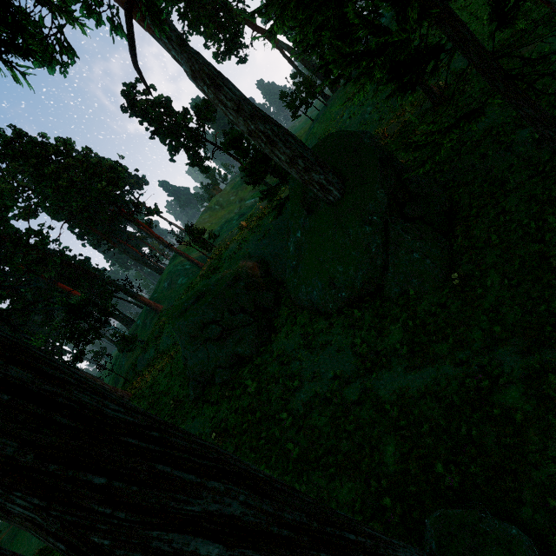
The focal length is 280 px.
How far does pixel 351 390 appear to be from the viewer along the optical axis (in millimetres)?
10180

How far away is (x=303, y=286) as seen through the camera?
15617mm

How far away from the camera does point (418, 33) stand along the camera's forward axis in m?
26.2

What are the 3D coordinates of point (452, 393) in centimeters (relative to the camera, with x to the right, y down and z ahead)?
(490, 324, 783)

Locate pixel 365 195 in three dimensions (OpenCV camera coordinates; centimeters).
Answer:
(416, -395, 1325)

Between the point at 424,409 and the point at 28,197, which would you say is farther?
the point at 28,197

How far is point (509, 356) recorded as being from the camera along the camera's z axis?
7.82m

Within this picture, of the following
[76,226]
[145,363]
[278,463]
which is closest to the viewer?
[278,463]

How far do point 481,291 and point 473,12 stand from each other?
1098 inches

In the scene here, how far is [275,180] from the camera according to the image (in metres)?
58.3

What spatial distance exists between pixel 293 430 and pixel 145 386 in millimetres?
16555

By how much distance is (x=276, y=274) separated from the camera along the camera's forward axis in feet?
67.8

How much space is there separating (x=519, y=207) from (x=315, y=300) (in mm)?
9355

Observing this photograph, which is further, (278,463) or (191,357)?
(191,357)

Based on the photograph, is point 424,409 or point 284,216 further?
point 284,216

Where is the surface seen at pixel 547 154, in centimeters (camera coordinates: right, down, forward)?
(1133, -520, 1167)

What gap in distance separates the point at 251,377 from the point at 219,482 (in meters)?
10.8

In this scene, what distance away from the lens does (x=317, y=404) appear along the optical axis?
10688 mm

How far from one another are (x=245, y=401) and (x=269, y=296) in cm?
669

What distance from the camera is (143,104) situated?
34.2m

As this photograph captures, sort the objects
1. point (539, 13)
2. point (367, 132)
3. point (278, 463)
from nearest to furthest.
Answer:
1. point (278, 463)
2. point (367, 132)
3. point (539, 13)

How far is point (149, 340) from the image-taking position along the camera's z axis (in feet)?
96.7

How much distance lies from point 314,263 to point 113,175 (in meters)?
28.4
